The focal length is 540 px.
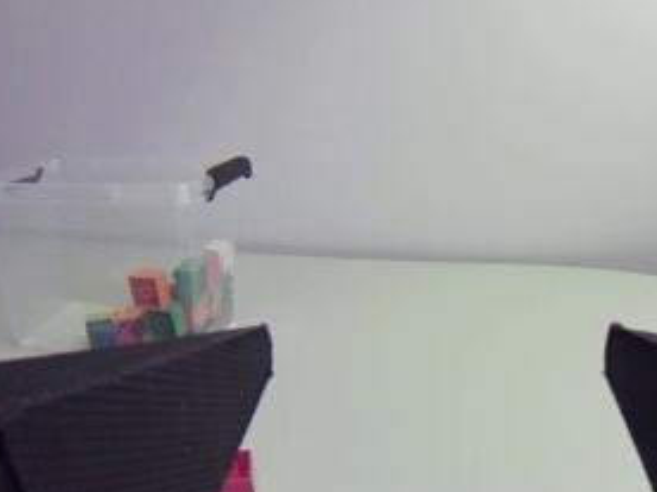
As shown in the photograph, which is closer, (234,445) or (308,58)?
(234,445)

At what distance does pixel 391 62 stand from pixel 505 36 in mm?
169

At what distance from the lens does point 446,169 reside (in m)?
0.77

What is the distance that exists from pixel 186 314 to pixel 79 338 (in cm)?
13.2

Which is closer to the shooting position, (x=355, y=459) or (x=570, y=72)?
(x=355, y=459)

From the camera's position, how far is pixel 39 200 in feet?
1.43

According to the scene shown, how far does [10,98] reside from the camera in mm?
901

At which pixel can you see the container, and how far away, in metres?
[41,253], 0.470 metres

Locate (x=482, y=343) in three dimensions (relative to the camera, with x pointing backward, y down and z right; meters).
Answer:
(-0.530, 0.101, 0.153)

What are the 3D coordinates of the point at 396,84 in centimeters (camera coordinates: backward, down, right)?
(-75.0, -23.2, 9.3)

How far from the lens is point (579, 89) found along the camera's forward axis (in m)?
0.69

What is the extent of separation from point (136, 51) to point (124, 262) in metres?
0.51

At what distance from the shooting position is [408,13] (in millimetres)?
716

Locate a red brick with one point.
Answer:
(234,478)

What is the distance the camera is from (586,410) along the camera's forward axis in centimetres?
39.4

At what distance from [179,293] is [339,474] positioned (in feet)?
0.69

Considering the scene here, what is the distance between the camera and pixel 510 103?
0.72 meters

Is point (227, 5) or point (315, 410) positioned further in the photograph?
point (227, 5)

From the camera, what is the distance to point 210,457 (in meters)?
0.08
